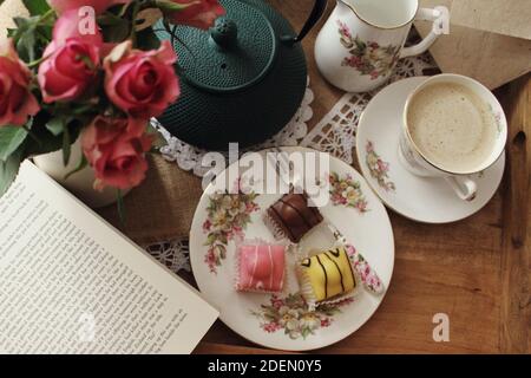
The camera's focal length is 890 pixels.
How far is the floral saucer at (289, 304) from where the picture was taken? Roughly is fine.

73 centimetres

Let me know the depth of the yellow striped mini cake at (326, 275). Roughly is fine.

71 centimetres

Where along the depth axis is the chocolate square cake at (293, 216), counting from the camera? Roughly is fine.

72 centimetres

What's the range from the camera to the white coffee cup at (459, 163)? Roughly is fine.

74 centimetres

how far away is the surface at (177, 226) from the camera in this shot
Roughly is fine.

73 centimetres

